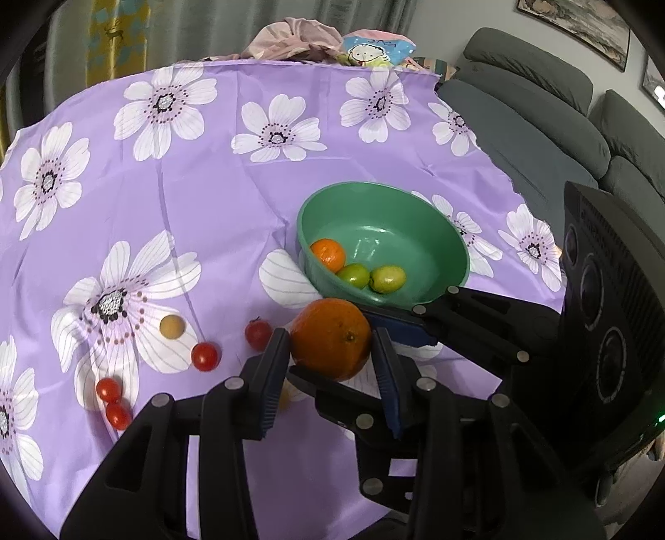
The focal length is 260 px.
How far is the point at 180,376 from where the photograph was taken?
20.0 cm

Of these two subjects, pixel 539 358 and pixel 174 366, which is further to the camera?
pixel 174 366

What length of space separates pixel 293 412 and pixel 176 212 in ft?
1.072

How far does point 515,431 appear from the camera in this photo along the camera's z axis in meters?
0.051

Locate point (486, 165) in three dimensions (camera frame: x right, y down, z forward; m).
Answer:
(0.426, -0.295, 0.571)

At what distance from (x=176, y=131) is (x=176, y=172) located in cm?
11.4

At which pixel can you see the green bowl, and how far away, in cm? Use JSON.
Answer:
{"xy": [437, 232], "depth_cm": 32.8}

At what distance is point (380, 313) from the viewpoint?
131 millimetres

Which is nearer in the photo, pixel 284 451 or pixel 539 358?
pixel 539 358

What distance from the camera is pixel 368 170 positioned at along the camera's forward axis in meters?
0.536

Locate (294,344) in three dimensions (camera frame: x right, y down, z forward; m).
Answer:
(-0.018, 0.034, 0.114)

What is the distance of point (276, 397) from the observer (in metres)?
0.084

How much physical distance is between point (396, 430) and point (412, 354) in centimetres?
20.8

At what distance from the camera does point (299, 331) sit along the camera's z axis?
0.114 metres

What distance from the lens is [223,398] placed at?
66mm

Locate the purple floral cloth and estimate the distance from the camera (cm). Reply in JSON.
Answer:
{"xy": [216, 199], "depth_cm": 36.6}

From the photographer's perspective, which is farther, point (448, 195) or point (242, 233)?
point (448, 195)

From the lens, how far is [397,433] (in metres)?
0.065

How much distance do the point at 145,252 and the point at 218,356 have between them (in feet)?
0.611
